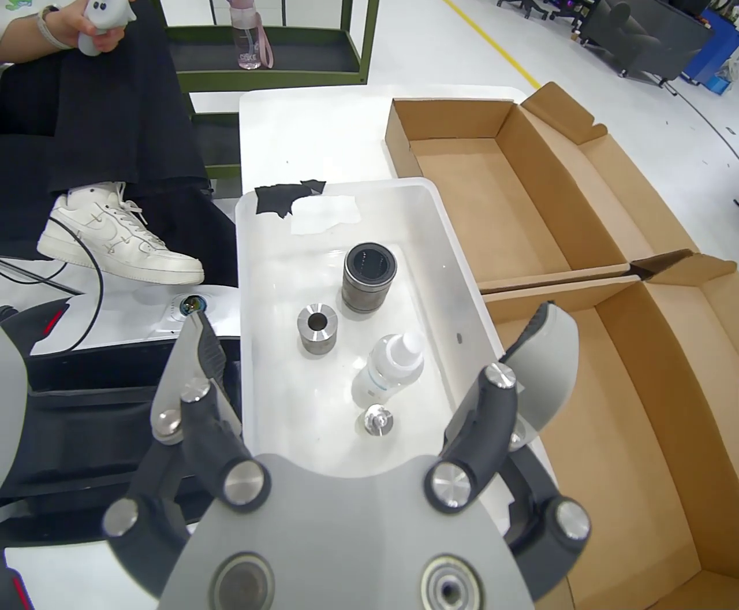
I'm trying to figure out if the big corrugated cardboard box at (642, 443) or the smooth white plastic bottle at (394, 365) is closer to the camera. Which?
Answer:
It's the smooth white plastic bottle.
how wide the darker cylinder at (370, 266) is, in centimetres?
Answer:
4.6 centimetres wide.
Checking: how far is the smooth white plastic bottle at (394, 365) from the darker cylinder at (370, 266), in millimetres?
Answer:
Estimated: 136 millimetres.
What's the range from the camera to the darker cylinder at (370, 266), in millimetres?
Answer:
Somewhere near 295 millimetres.
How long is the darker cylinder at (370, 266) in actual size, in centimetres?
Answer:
About 7.6 centimetres, I think.
